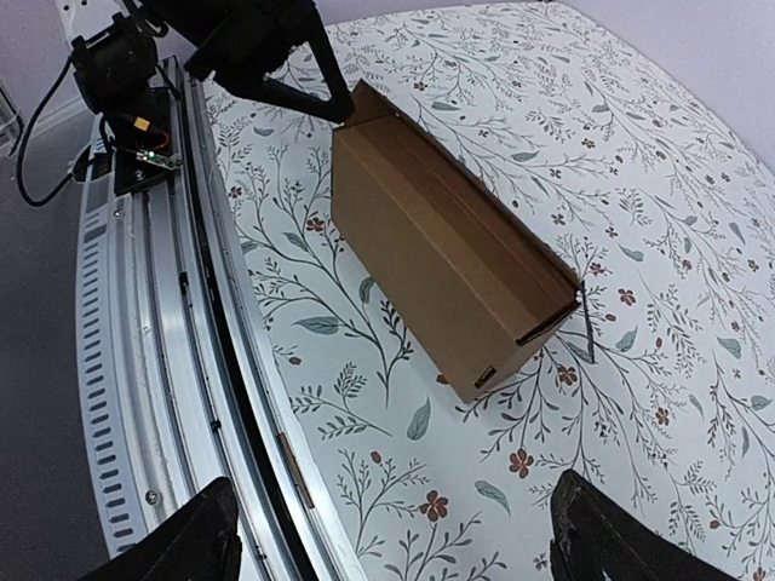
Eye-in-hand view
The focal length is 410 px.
How far left or right, up or down, and forward or back must the fingertips move to reach the box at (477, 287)?
Answer:
right 0.044 metres, up 0.001 metres, forward 0.125 metres
Sideways distance, fingertips to the white floral-printed table cover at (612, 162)?
Answer:
right 0.245 metres
From the fingertips, how far forward (along the gripper axis) is the white floral-printed table cover?
Answer:
0.351 metres
